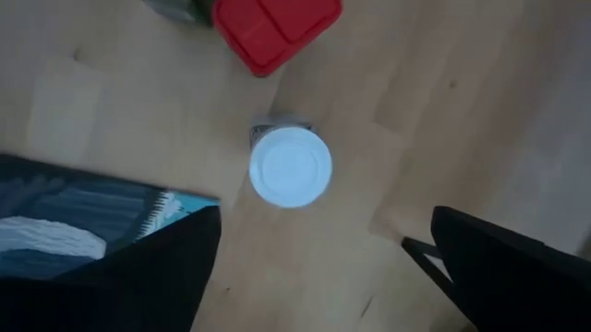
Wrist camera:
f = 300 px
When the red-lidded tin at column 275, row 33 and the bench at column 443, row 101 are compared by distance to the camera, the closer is the red-lidded tin.
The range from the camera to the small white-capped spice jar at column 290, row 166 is 15.8cm.
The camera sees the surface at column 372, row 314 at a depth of 32.3cm.
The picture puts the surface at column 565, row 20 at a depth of 26.7cm.
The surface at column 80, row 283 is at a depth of 4.9cm.
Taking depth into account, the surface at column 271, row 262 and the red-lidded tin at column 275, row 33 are 20.9cm apart.
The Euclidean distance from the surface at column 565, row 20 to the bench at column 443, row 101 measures 13.0cm.
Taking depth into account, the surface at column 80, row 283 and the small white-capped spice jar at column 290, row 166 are 11.5cm apart.
